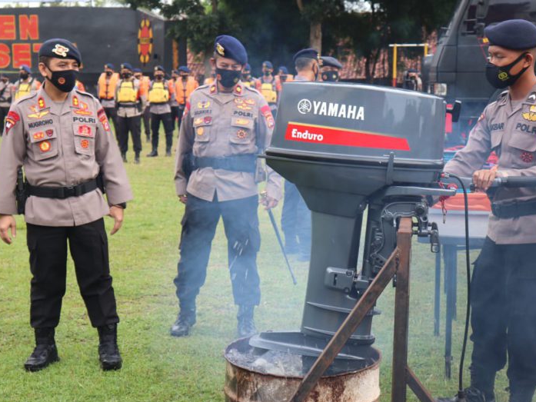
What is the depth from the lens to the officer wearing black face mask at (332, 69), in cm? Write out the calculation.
Opposite edges: (331, 56), (331, 82)
Real size across the view ≈ 28.9 cm
Size in the image = 82 − 56 = 26 px
Focal length ≈ 780 px
Distance from the camera = focal length × real size / size in the image = 780 × 28.9 / 26 = 867.0 cm
